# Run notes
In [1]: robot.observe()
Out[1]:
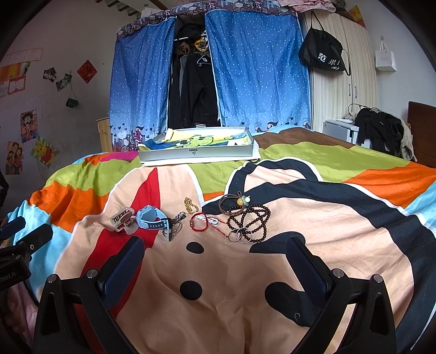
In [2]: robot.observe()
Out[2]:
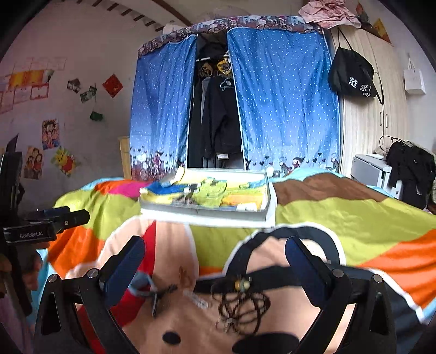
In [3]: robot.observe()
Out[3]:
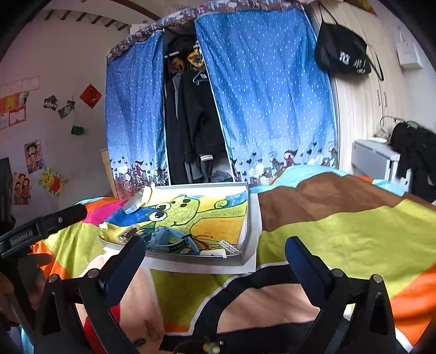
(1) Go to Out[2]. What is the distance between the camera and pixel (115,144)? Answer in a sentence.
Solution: Measured from the camera, pixel (115,144) is 2.20m away.
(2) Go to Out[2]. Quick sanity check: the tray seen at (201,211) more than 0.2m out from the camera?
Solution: yes
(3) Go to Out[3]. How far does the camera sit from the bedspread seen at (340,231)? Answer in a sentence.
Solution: The z-distance from the camera to the bedspread seen at (340,231) is 0.24m.
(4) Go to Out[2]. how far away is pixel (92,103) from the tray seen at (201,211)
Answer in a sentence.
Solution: The distance from the tray seen at (201,211) to pixel (92,103) is 2.50m.
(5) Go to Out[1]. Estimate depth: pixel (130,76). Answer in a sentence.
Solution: The distance between the camera and pixel (130,76) comes out to 1.03m.
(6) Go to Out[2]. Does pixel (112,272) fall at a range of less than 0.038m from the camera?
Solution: no
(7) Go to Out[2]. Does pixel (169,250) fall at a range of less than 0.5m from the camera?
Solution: yes
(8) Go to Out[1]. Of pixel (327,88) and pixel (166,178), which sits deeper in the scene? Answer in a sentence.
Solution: Of pixel (327,88) and pixel (166,178), the one farther from the camera is pixel (327,88).
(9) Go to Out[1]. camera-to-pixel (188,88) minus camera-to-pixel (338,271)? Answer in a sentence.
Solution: With pixel (338,271) set to zero depth, pixel (188,88) sits at 0.99m.
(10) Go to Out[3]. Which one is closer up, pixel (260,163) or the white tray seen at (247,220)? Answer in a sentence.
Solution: Depth-wise, of pixel (260,163) and the white tray seen at (247,220), the nearer is the white tray seen at (247,220).
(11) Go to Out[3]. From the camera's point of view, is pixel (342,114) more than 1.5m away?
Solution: no
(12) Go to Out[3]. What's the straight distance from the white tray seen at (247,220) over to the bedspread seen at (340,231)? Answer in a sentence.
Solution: The direct distance between the white tray seen at (247,220) and the bedspread seen at (340,231) works out to 0.19m.
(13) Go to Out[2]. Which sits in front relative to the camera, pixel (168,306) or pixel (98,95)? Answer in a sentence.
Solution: Between pixel (168,306) and pixel (98,95), the one more in the foreground is pixel (168,306).
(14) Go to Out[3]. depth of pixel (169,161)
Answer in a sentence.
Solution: Pixel (169,161) is at a depth of 1.08m.
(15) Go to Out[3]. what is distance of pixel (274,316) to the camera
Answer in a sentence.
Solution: Pixel (274,316) sits 0.18m from the camera.
